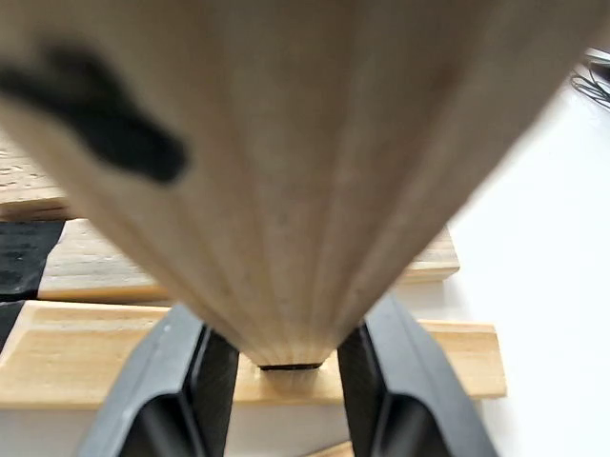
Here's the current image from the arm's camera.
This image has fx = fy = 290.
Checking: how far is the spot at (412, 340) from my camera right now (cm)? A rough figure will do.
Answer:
Looks like 6 centimetres.
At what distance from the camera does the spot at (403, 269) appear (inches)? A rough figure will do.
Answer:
Looks like 2 inches.
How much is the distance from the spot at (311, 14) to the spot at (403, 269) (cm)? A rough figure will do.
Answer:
4 centimetres or so.
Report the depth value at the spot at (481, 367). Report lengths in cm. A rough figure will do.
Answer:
Somewhere near 12 centimetres.
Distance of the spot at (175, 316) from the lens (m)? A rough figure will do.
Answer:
Somewhere near 0.07 metres.
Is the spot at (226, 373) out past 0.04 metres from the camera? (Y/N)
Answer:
Y
